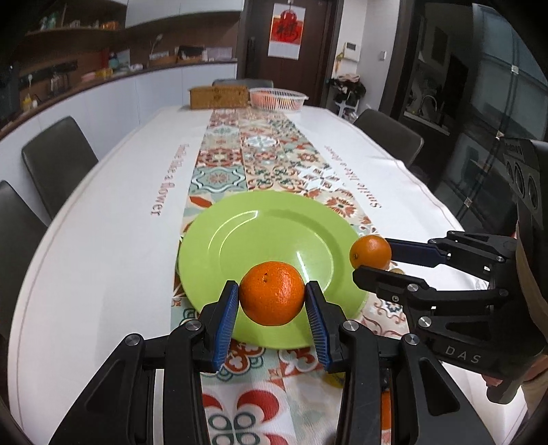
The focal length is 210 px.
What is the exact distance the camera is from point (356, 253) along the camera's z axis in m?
0.15

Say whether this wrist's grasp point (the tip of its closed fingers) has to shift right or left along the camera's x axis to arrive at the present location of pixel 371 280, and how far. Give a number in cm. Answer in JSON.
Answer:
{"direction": "right", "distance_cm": 6.6}

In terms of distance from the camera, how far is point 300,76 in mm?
1811

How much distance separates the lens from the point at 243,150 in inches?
18.06

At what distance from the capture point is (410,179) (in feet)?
1.60

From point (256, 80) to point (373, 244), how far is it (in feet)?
4.07

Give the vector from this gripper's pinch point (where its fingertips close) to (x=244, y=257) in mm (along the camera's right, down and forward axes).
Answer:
(-30, -6, 108)

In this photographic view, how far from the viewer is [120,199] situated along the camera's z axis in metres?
0.30

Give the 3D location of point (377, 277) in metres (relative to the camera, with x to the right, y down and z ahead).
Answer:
(0.069, 0.029, 0.122)

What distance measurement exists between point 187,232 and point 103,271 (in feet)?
0.42

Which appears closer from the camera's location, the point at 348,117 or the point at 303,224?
the point at 303,224

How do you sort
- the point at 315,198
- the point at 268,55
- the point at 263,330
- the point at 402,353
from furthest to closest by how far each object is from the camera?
the point at 268,55, the point at 315,198, the point at 263,330, the point at 402,353

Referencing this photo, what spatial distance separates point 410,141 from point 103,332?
2.782ft

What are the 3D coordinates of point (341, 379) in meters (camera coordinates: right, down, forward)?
(0.065, 0.136, 0.153)

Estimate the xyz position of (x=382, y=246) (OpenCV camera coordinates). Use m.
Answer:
(0.083, 0.010, 0.142)

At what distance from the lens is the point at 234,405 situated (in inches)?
5.16

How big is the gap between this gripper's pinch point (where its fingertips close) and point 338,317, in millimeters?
54

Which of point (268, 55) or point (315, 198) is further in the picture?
point (268, 55)

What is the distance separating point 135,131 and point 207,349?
0.79m

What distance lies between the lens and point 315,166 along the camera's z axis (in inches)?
17.15

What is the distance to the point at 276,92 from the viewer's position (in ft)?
2.95

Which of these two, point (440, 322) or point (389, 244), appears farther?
point (389, 244)

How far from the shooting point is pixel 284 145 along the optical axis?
50.4 cm

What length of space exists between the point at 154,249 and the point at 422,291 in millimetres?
274

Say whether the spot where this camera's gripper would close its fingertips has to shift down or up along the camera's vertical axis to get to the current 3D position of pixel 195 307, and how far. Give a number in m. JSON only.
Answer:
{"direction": "down", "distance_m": 0.033}

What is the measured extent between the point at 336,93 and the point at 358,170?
73.86 inches

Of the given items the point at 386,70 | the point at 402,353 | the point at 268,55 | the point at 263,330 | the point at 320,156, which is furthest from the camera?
the point at 268,55
